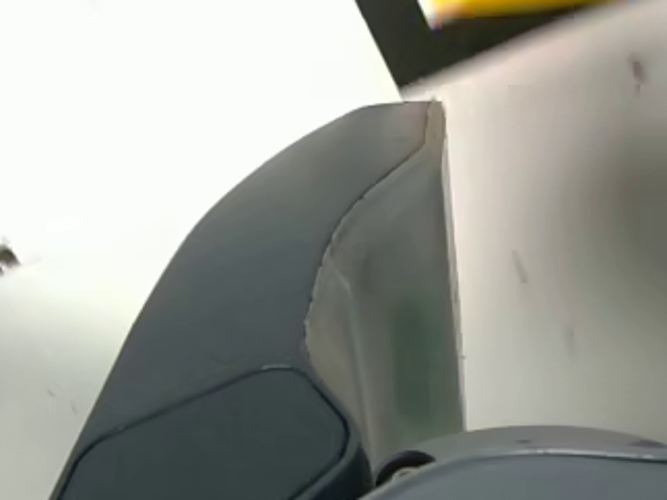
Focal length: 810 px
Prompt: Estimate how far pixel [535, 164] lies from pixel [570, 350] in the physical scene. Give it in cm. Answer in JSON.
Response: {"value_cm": 7.6}

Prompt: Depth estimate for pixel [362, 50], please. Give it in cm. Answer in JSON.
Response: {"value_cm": 25.6}

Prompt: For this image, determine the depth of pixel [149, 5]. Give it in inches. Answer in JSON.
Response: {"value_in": 10.3}

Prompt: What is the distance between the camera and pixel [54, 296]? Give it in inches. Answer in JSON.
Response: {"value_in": 12.8}

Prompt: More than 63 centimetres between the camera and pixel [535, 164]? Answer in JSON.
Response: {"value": false}

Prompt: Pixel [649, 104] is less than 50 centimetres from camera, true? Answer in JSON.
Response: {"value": true}

